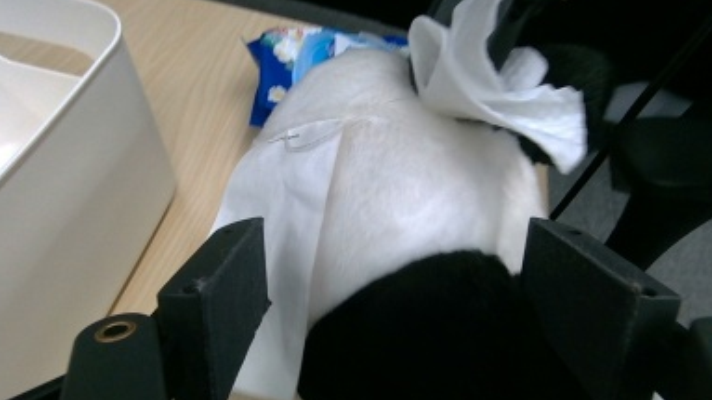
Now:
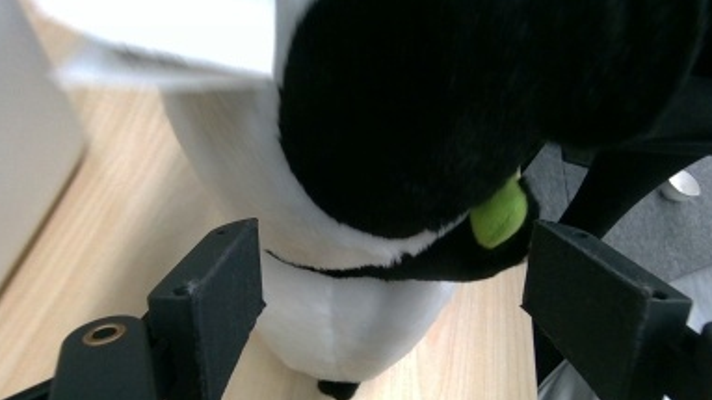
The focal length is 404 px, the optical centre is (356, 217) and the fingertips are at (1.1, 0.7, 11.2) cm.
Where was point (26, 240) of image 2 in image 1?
[129, 272]
